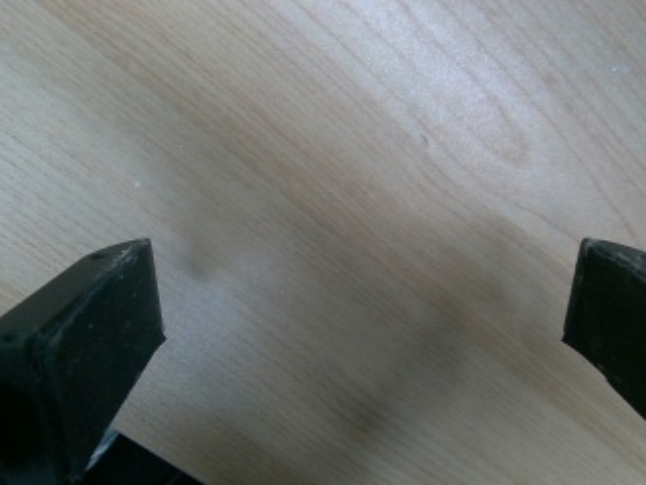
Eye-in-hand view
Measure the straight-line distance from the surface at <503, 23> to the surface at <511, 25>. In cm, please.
It's about 0.2 cm.

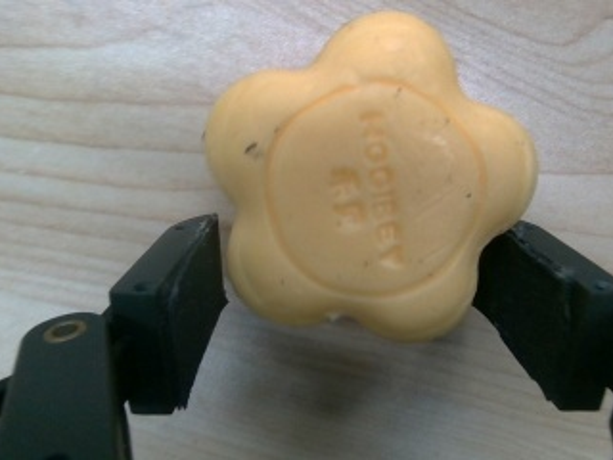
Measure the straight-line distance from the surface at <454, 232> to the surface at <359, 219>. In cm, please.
It's about 1.5 cm.

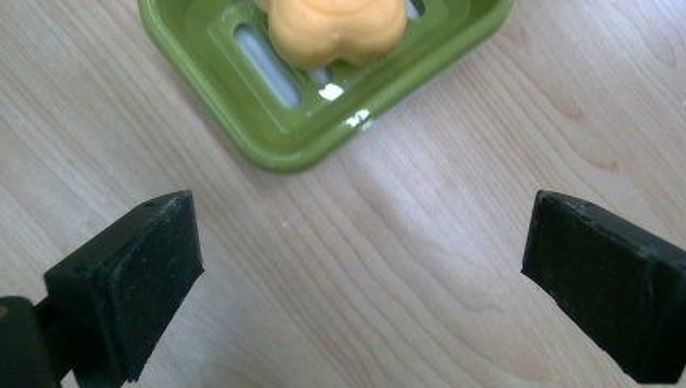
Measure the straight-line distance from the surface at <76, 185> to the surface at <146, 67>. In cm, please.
It's about 6.2 cm.

